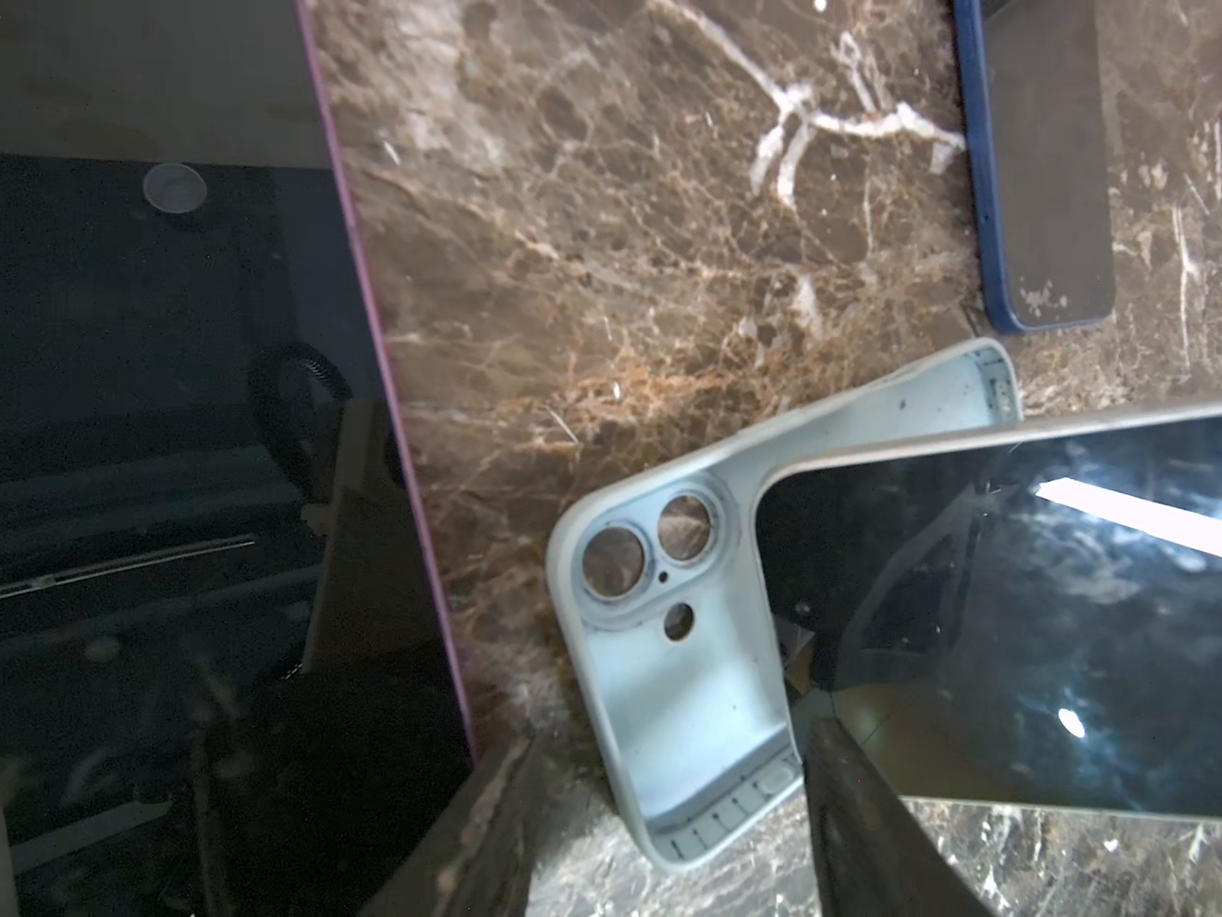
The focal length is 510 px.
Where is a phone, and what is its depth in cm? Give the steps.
Position in the image: (1104, 609)
Edges: (1084, 418), (1084, 807)
Span in the image = 807 - 418 = 389 px
Real span: about 6.7 cm
Distance = focal length * real span / span in the image = 510 * 6.7 / 389 = 8.8 cm
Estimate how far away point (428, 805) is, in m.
0.084
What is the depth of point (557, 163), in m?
0.103
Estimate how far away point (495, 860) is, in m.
0.070
